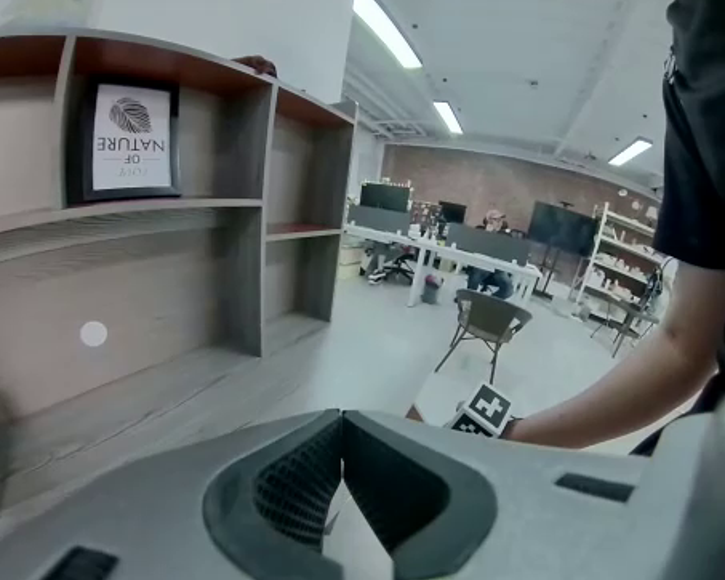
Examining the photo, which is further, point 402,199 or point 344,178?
point 402,199

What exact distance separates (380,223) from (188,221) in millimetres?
2493

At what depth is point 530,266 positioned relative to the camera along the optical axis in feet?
7.321

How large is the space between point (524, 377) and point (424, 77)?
3534mm

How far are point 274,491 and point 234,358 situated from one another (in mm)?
505

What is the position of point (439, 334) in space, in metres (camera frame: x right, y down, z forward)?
(0.744, 0.421, 2.277)

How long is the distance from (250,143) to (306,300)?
0.477 meters

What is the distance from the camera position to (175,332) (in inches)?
16.58

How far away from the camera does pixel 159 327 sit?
38.8 cm

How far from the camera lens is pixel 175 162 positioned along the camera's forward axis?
30.1cm

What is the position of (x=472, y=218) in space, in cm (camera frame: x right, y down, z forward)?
(208.3, -133.1, 429.7)

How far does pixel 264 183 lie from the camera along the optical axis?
377 millimetres

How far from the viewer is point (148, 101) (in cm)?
23.5

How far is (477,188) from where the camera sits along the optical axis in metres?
4.130

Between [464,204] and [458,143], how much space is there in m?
1.167

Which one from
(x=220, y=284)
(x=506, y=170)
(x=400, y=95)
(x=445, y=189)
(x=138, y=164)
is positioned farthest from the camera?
(x=445, y=189)

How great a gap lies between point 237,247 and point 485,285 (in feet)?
9.508

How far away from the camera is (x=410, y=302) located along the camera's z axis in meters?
2.754

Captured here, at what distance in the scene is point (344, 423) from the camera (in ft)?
0.316

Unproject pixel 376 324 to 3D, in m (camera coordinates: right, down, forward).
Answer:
(0.139, 0.325, 2.261)

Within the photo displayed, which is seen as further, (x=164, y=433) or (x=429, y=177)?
(x=429, y=177)

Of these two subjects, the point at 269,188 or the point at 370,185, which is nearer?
the point at 269,188

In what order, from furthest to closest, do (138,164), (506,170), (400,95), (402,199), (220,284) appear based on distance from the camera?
(506,170) > (400,95) > (402,199) > (220,284) > (138,164)
